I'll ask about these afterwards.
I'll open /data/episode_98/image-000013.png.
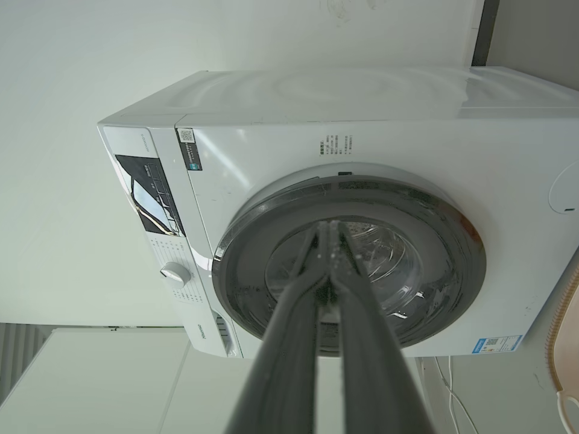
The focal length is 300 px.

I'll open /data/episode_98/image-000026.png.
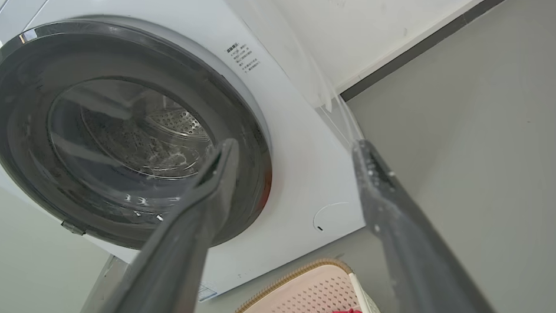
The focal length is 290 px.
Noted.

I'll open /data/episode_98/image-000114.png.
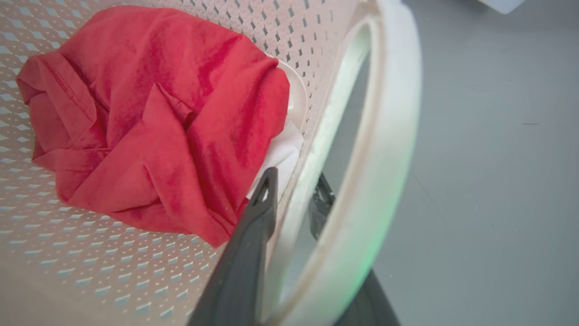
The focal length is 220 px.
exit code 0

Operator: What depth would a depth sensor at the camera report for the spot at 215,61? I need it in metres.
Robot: approximately 0.196 metres
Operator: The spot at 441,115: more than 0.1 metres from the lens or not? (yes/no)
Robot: yes
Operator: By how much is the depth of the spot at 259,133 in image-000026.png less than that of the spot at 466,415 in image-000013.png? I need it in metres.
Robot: 0.521 metres
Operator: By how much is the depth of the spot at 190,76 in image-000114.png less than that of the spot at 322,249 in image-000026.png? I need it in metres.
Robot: 0.549 metres
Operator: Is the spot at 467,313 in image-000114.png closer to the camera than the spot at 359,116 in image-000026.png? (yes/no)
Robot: yes
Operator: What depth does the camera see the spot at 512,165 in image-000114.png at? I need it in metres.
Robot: approximately 0.197 metres
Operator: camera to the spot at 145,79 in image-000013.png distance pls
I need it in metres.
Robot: approximately 1.001 metres
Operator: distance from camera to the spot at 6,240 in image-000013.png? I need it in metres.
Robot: approximately 1.347 metres
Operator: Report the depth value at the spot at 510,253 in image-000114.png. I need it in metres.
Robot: approximately 0.189 metres
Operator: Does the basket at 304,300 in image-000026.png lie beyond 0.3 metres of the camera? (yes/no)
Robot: yes
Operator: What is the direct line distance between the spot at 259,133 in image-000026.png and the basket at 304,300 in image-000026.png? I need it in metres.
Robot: approximately 0.346 metres
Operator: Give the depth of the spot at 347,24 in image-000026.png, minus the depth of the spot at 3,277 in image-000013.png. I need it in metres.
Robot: -0.511 metres
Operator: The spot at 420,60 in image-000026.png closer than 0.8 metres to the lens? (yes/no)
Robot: no
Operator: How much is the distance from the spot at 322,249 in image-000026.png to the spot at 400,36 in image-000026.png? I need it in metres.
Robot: approximately 0.762 metres
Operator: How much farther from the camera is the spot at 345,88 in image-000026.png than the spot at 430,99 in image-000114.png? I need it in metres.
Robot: 0.873 metres
